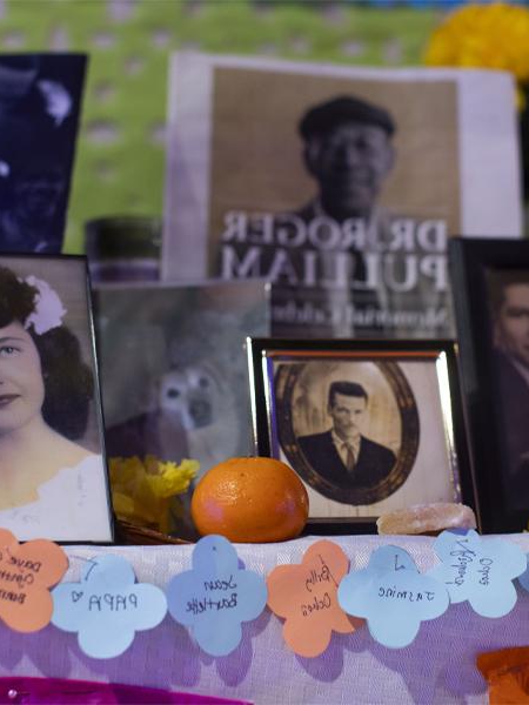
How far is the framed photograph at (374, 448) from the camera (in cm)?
79.8
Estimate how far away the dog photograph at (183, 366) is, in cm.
90.2
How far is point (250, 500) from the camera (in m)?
0.68
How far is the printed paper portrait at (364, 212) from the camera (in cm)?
107.1
